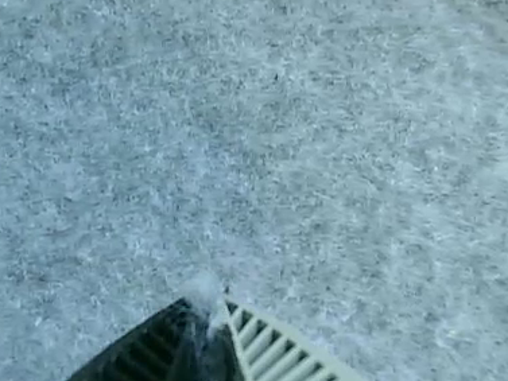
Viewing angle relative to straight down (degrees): 10
